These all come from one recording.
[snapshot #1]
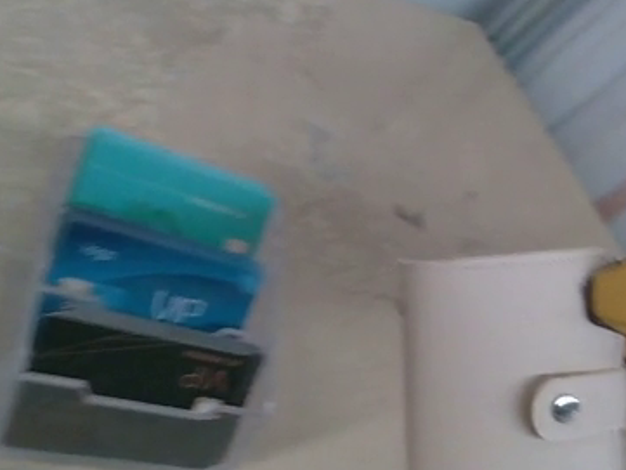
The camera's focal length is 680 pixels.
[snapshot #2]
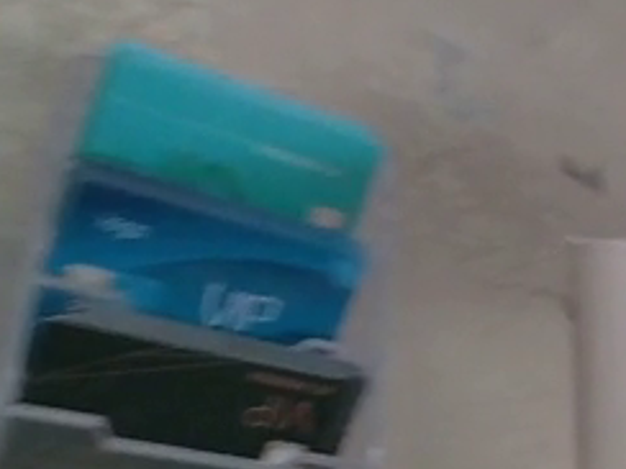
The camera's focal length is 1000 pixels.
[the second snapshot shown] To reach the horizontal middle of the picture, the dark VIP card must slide right.
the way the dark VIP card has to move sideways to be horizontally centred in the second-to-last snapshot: right.
